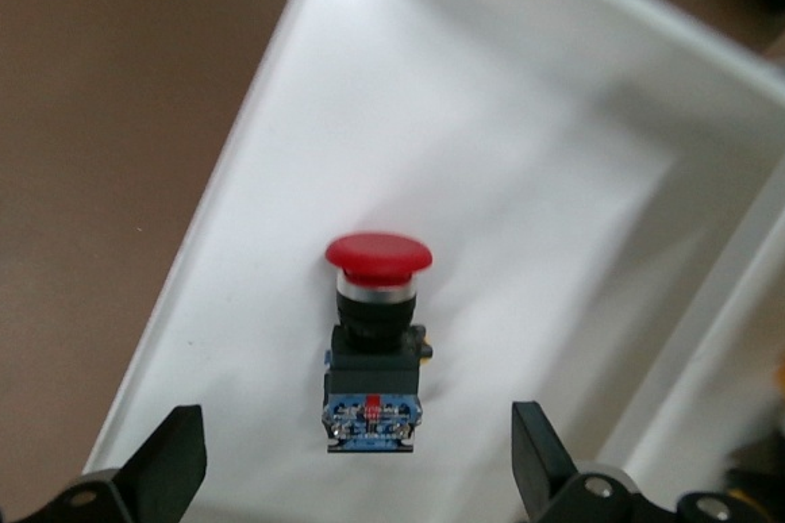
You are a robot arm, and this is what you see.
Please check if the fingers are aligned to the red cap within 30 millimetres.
no
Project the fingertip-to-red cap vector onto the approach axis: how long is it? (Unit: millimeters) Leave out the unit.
42
